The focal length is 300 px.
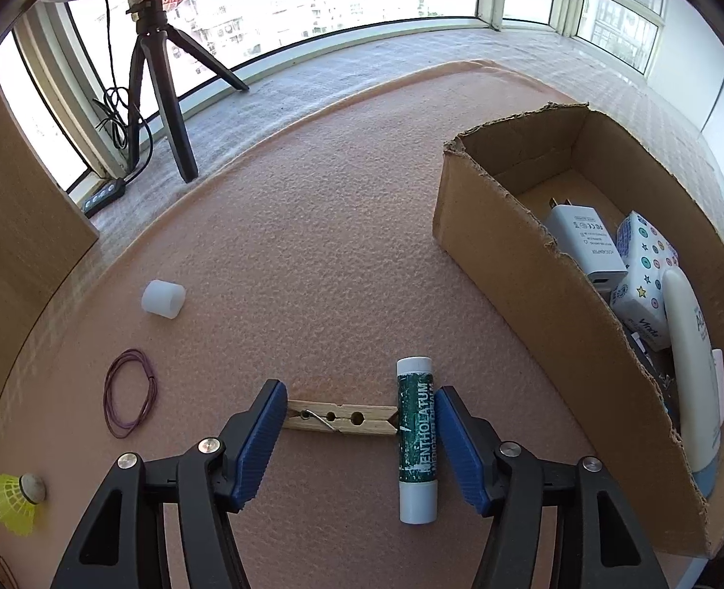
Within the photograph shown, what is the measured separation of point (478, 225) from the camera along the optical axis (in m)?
0.114

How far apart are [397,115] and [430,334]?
200 mm

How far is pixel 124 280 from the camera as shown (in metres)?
0.170

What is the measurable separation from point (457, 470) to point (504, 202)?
0.092 meters

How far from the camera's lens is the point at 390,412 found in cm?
11.4

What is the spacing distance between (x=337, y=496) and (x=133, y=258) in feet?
0.699

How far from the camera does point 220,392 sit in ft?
0.428

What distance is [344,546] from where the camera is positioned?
95mm

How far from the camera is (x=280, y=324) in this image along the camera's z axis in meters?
0.146

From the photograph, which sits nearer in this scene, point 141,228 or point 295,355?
point 295,355

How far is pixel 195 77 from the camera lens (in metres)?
0.286

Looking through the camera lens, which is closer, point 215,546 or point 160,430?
point 215,546

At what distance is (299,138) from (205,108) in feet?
0.667

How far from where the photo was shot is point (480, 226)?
113 mm

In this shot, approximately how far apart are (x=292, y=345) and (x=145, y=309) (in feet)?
0.328

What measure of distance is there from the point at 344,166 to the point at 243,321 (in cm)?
12.6

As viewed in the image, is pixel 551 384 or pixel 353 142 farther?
pixel 353 142

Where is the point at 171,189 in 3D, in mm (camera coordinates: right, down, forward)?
(-168, -95, 214)

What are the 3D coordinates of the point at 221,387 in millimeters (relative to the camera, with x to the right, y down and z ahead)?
(-70, 46, 132)

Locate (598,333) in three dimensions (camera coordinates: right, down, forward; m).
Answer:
(0.078, 0.012, 0.076)

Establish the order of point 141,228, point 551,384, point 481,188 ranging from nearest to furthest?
point 481,188 → point 551,384 → point 141,228

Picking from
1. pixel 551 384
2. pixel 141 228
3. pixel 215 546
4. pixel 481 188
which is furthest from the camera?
pixel 141 228

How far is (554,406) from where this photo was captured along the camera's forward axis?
0.377 ft
